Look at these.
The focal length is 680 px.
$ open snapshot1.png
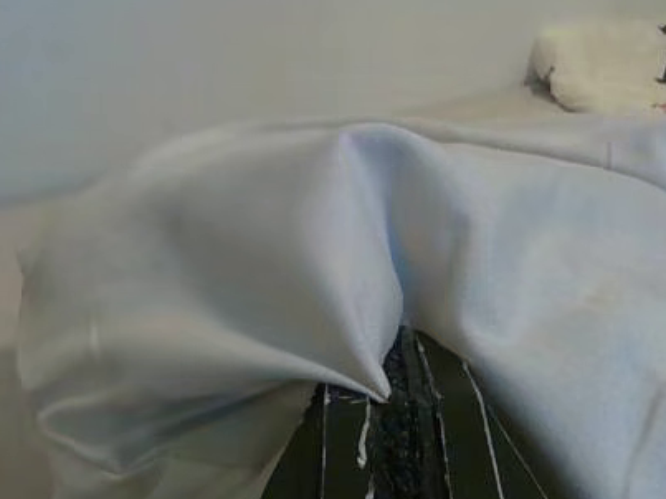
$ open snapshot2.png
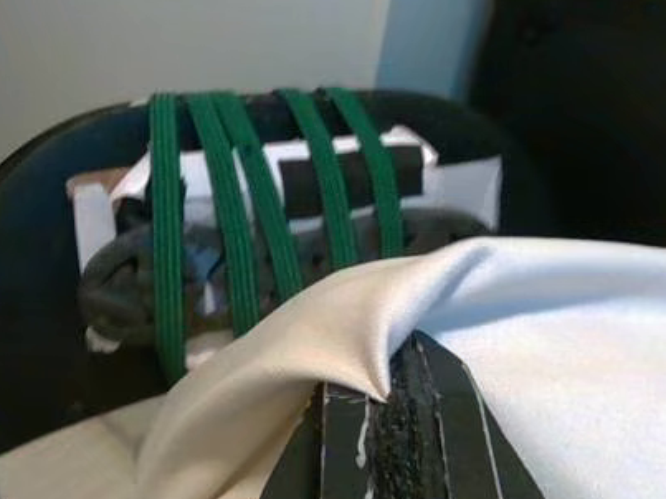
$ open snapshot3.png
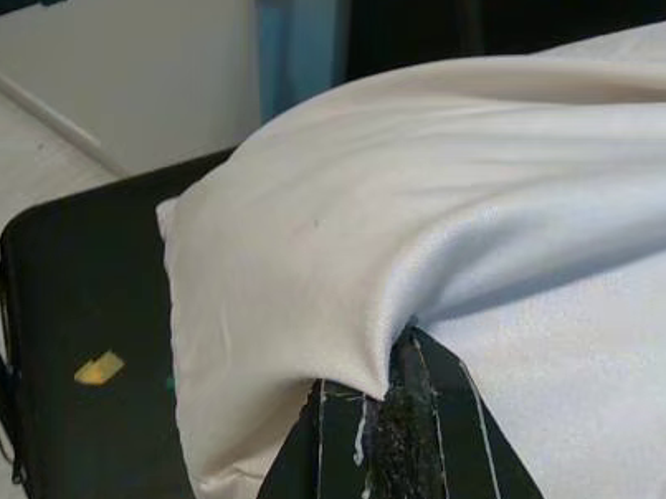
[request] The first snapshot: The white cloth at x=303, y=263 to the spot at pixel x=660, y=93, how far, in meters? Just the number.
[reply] 1.089
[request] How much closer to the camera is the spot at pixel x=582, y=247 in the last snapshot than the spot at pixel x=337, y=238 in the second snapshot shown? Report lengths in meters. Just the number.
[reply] 0.269
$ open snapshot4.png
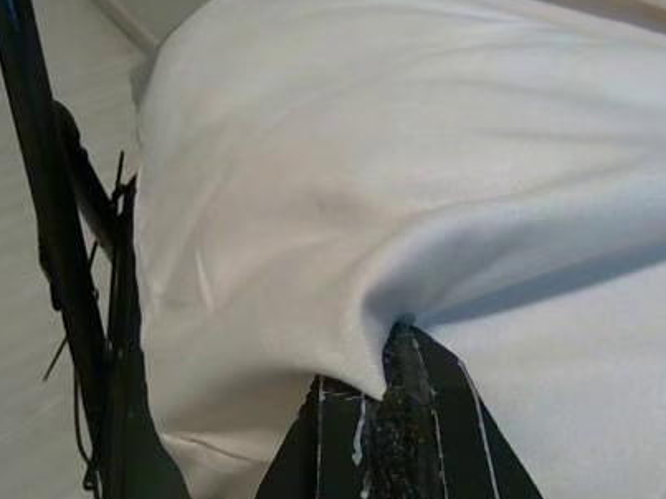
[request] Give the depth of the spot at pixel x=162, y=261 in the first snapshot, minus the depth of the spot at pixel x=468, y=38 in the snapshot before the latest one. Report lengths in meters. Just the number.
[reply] -0.365
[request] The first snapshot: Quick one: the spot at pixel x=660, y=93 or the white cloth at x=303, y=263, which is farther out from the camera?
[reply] spot at pixel x=660, y=93
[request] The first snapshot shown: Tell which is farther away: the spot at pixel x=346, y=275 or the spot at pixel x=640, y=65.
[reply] spot at pixel x=640, y=65
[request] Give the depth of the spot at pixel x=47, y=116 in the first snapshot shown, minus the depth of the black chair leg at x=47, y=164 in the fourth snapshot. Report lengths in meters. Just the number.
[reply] 0.491
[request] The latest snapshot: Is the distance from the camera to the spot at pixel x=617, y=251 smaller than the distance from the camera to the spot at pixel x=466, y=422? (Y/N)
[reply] N
